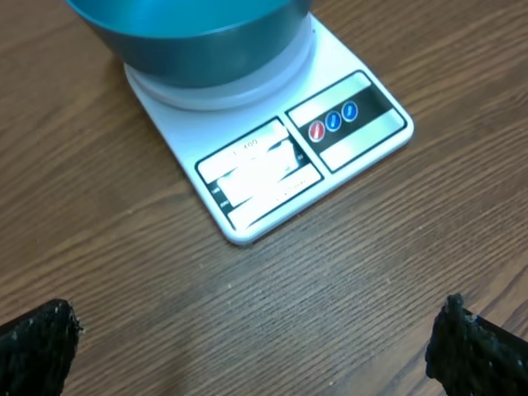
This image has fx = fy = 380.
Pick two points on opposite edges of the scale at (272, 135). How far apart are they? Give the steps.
Actual size ≈ 15.1 cm
Opposite edges: (178, 161), (351, 51)
Apparent size = √((351 - 178)² + (161 - 51)²) = 205 px
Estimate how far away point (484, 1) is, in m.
0.32
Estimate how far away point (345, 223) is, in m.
0.25
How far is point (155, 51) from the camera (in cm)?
19.9
